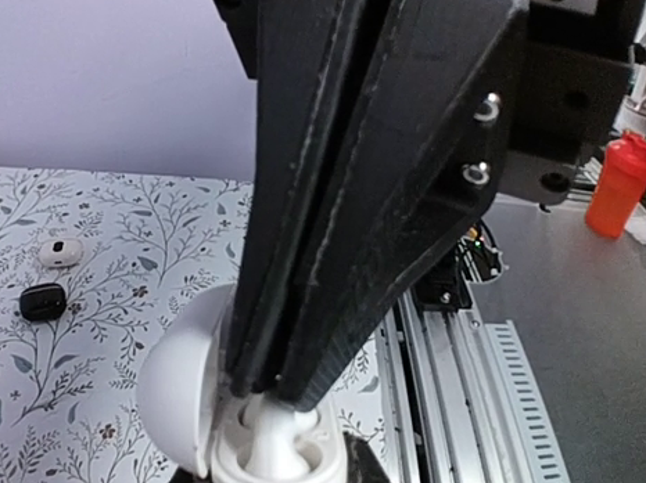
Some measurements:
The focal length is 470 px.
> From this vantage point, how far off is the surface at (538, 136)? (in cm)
11 cm.
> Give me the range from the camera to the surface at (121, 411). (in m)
0.37 m.
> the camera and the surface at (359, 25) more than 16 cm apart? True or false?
False.
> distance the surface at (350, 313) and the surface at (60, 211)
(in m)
0.64 m.
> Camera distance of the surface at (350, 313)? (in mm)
73 mm.
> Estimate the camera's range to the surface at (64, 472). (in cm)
31 cm.
